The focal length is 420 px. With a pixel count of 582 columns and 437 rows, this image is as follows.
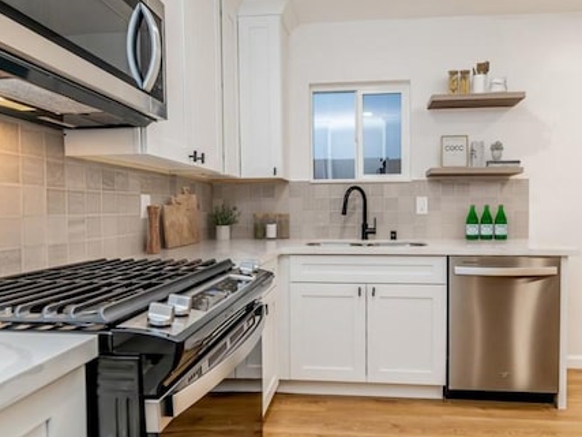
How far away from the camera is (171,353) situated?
0.76 m

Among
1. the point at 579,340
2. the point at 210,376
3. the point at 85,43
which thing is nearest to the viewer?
the point at 210,376

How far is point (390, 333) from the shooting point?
2415 millimetres

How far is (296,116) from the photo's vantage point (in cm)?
310

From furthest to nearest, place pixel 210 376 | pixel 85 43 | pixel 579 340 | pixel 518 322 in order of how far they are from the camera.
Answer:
pixel 579 340
pixel 518 322
pixel 85 43
pixel 210 376

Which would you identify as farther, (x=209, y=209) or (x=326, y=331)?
(x=209, y=209)

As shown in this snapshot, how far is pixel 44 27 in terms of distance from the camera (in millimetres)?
978

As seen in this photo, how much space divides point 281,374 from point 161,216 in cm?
115

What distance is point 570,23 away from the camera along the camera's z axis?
277 centimetres

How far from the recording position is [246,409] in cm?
126

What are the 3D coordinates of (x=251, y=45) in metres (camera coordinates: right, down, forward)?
(-0.25, -1.12, 2.76)

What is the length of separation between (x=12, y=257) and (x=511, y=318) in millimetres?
2321

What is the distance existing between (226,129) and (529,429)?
7.52 feet

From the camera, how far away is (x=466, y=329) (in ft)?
7.60

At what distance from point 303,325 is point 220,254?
0.74 metres

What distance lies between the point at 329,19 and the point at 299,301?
1.97 metres

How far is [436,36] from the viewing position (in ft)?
9.55

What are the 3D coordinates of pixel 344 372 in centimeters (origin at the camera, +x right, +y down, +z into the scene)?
(32, 90, 246)

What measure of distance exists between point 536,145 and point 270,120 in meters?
1.85

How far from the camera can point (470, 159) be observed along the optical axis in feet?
9.32

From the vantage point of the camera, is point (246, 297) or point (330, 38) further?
point (330, 38)

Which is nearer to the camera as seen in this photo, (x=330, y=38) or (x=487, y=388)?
(x=487, y=388)

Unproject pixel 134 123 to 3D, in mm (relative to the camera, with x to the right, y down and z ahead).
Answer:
(-535, -326, 1492)
